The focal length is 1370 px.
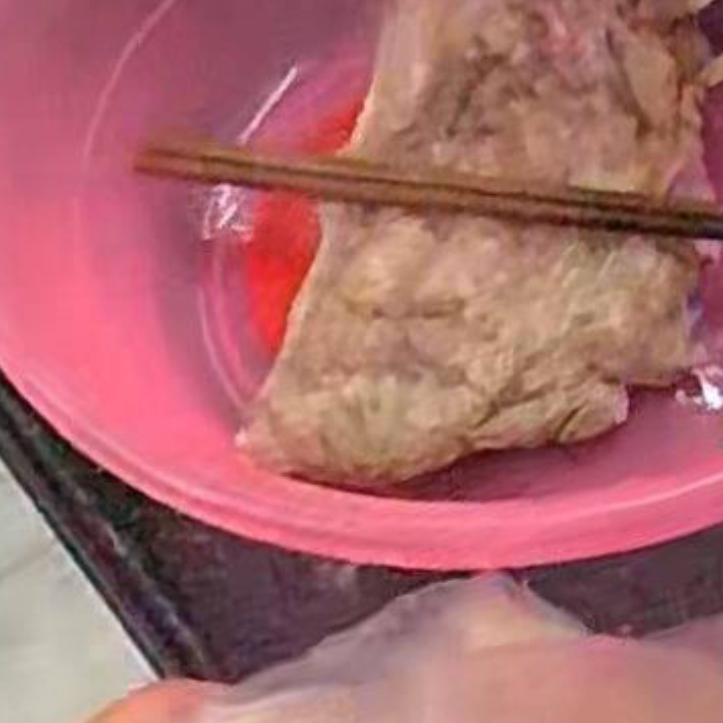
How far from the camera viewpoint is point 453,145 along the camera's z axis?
456 mm

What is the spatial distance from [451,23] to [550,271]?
104 millimetres

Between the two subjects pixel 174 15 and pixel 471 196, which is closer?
pixel 471 196

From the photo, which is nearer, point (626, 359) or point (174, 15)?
point (626, 359)

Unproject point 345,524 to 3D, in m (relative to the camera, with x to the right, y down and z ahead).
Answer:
(-0.003, 0.037, 0.315)

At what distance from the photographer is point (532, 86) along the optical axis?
0.44 meters

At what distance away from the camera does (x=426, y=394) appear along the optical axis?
1.351 feet

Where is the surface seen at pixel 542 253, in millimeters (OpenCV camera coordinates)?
(57, -34, 428)

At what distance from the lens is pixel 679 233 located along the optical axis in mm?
415

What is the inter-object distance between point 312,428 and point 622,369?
0.307ft

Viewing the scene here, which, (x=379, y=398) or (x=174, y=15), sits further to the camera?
(x=174, y=15)

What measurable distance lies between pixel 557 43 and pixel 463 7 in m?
0.04

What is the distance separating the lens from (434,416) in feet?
1.34

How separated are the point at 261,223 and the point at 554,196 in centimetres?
10.7

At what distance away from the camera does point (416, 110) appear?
46.3 centimetres

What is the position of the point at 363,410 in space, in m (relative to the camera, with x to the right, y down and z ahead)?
(0.001, 0.014, 0.407)

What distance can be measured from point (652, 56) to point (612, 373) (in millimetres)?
104

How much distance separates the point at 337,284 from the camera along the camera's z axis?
0.44 m

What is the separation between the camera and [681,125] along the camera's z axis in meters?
0.43

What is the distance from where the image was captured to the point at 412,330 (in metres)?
0.42

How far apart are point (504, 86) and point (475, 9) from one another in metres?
0.03
